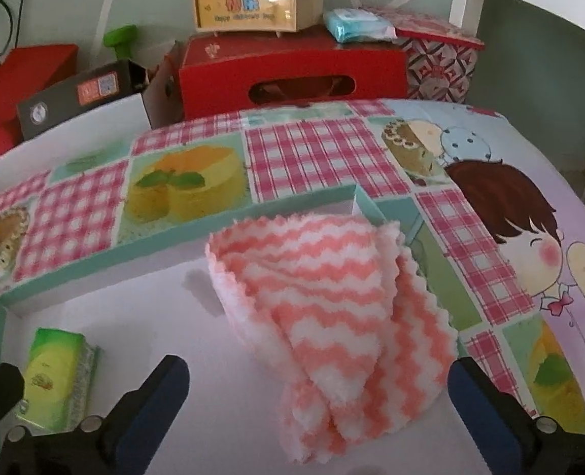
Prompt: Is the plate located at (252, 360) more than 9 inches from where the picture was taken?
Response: I can't see the plate here.

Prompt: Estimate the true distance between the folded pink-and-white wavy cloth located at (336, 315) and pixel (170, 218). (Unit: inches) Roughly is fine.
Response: about 7 inches

